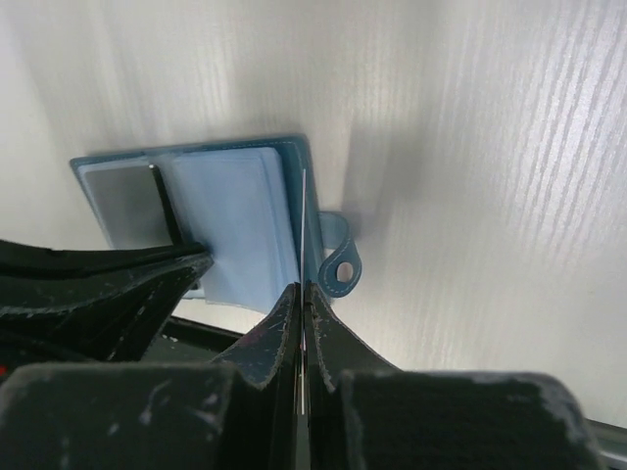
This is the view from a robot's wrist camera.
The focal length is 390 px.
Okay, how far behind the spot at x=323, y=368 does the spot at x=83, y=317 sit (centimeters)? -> 10.3 cm.
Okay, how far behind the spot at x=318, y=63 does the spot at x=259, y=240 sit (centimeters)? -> 4.6 cm.
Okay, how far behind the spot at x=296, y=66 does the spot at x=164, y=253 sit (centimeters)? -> 3.9 cm.
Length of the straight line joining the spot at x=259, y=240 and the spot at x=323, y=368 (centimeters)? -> 15.0 cm.
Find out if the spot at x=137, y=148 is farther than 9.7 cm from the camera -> Yes.
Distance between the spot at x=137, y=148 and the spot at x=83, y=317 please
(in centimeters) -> 10.5 cm.
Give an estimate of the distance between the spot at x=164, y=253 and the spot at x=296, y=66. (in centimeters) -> 12.1 cm.
